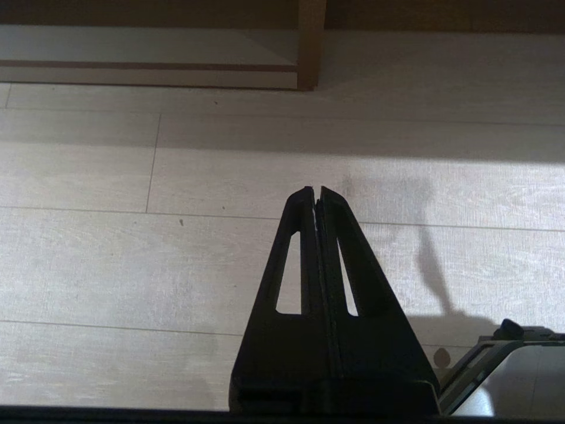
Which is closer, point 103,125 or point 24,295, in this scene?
point 24,295

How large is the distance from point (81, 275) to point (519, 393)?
64.7cm

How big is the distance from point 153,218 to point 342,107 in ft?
1.30

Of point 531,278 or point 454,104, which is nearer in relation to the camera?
point 531,278

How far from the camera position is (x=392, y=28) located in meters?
0.75

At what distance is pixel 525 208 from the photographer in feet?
2.16

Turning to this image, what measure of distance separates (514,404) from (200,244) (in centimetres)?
48.8

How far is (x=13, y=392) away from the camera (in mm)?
613

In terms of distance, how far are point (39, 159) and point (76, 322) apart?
312 millimetres

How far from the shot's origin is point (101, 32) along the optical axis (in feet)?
2.25

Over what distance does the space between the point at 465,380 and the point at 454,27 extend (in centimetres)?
65.1

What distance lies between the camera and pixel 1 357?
62.7 cm

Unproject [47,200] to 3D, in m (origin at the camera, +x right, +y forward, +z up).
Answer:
(-0.424, 0.691, 0.021)

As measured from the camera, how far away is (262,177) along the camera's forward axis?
2.259 ft

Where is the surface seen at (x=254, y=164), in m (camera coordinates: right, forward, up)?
(-0.050, 0.695, 0.087)

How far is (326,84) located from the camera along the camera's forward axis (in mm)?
727

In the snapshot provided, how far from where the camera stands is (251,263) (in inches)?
25.63

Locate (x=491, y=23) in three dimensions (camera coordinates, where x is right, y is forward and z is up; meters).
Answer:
(0.405, 0.741, 0.365)

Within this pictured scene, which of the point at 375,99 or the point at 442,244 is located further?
the point at 375,99

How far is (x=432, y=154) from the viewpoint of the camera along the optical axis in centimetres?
68.7

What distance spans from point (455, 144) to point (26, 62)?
0.78m
